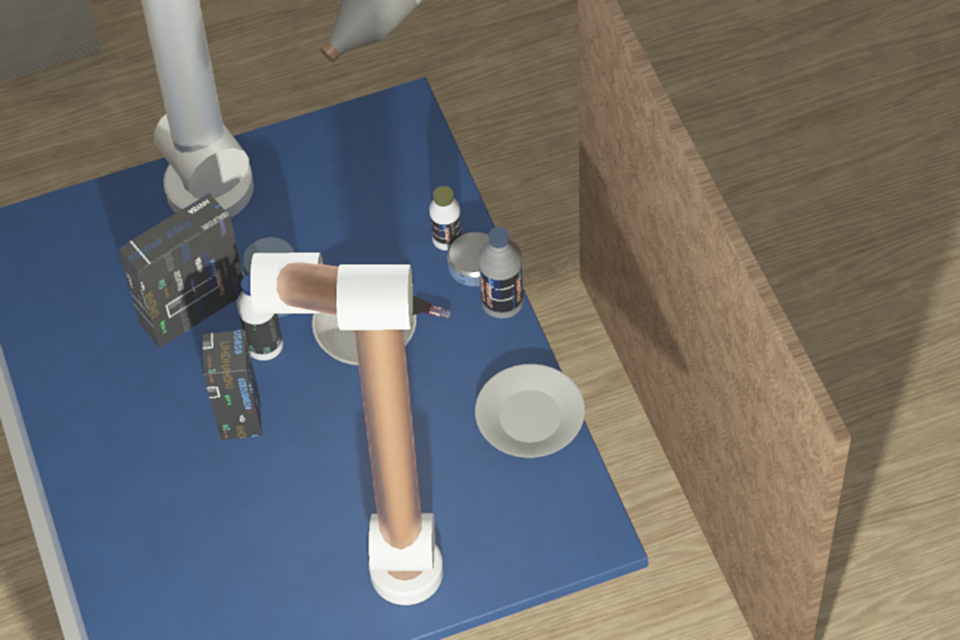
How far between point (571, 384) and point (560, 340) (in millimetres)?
953

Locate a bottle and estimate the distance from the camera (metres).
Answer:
[500, 275], 3.384 metres

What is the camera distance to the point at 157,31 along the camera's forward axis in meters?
3.27

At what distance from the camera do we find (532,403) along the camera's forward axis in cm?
338.7

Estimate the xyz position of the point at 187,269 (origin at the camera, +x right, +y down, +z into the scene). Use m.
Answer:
(-0.435, -0.075, 3.379)

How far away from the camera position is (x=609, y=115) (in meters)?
3.79

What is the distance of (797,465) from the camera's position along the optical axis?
132.55 inches

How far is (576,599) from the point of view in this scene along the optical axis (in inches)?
158.62

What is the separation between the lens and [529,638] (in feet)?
13.09

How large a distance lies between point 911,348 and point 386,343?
1.77m

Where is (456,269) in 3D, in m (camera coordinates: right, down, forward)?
(-0.036, -0.078, 3.493)

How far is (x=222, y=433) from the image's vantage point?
11.029ft

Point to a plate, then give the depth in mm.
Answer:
(530,410), 3380 mm

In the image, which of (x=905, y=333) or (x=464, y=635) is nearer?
(x=464, y=635)

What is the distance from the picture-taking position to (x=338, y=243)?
11.711 ft

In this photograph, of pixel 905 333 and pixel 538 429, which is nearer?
pixel 538 429

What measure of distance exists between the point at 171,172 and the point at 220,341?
464mm

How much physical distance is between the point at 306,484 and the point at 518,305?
432 mm

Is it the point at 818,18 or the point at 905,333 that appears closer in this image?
the point at 905,333
